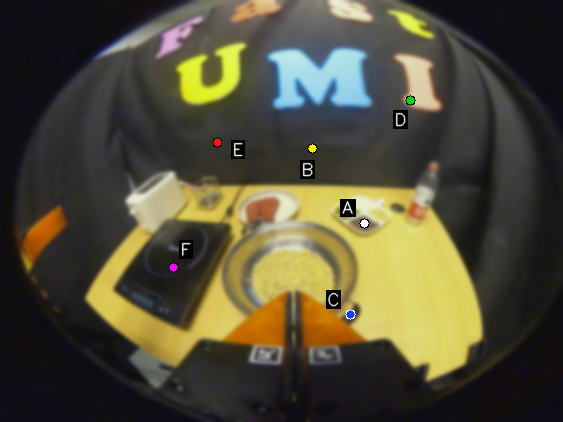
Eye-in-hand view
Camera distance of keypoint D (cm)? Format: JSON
{"value_cm": 46.1}

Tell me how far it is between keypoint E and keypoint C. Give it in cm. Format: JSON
{"value_cm": 80.7}

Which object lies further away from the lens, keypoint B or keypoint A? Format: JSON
{"value": "keypoint B"}

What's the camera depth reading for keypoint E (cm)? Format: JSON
{"value_cm": 71.8}

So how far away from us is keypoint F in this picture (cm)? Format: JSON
{"value_cm": 37.7}

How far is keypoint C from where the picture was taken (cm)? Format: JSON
{"value_cm": 29.0}

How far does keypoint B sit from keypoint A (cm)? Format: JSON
{"value_cm": 37.4}

